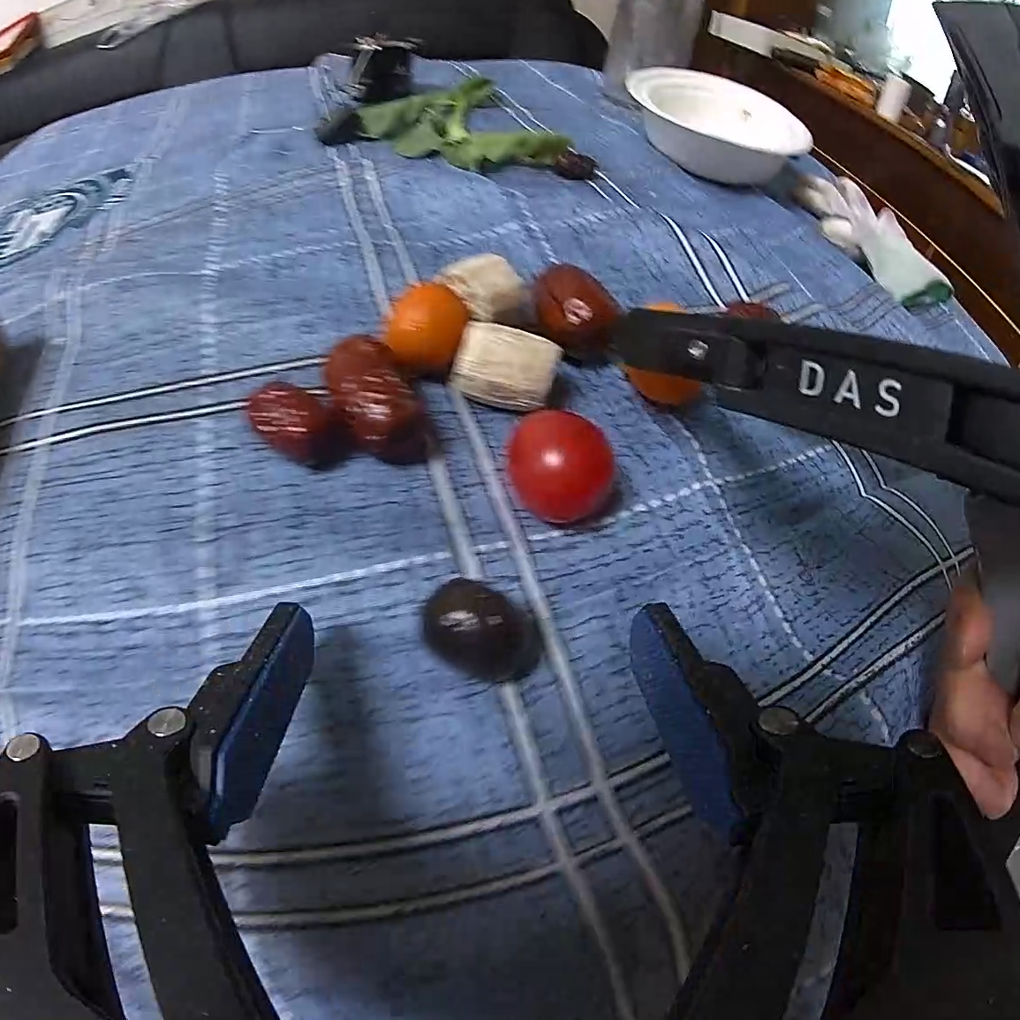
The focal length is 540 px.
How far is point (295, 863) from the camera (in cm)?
9.1
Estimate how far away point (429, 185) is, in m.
0.261
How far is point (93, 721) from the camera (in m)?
0.102
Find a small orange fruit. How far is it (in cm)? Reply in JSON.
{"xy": [428, 320], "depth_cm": 16.9}
